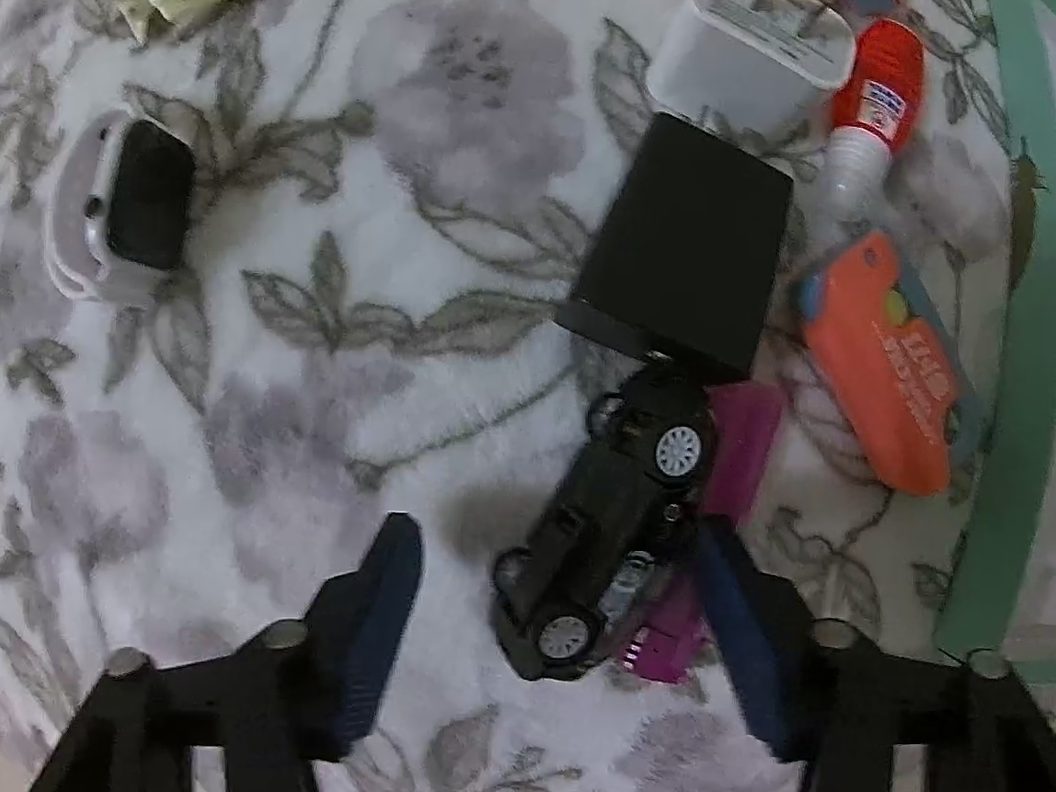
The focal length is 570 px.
<question>Determine whether the black toy car is wider than 1 cm.
1) No
2) Yes</question>
<answer>2)</answer>
<question>Guess how far the black toy car is from the lens.
1) 16.0 cm
2) 10.8 cm</question>
<answer>2)</answer>
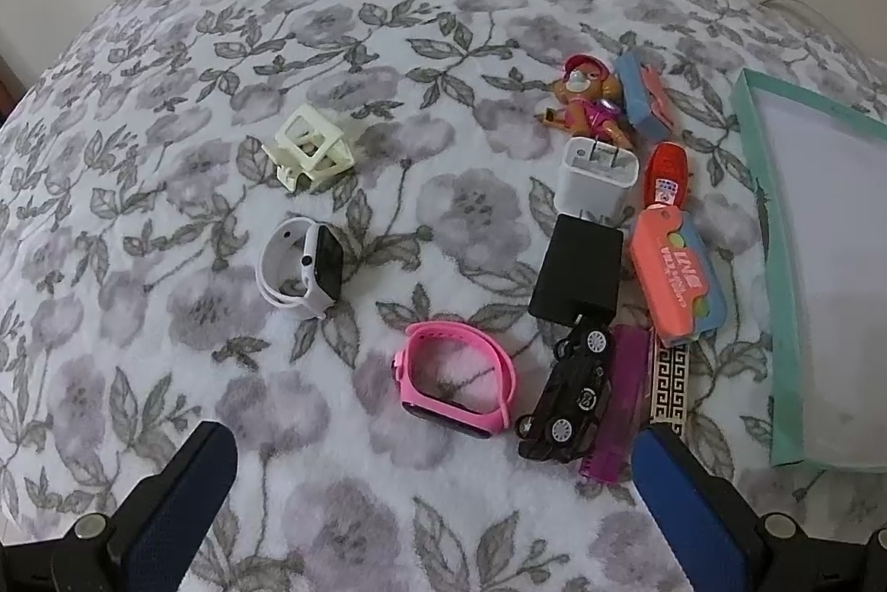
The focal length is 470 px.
<question>Determine whether the pink watch is wider than 10 cm.
1) No
2) Yes</question>
<answer>1)</answer>
<question>Guess how far the pink watch is from the lens.
1) 33.9 cm
2) 20.8 cm</question>
<answer>2)</answer>
